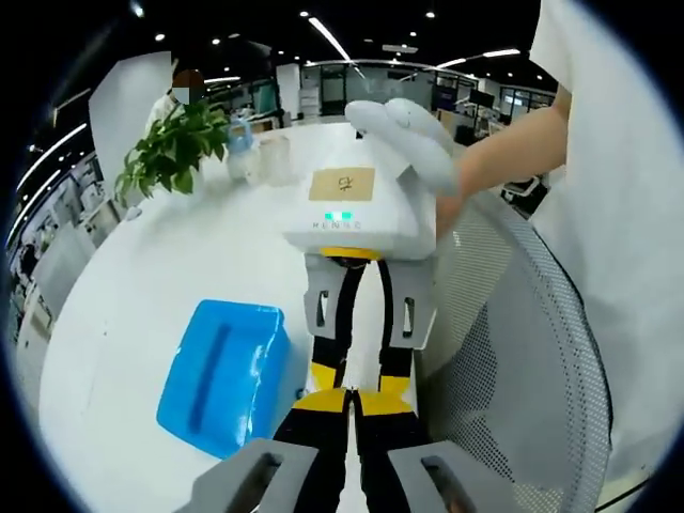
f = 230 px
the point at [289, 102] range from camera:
149.0 in.
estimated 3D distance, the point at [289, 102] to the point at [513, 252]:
218.9 in.
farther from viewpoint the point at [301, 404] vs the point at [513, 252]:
The point at [513, 252].
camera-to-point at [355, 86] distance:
149.3 in.
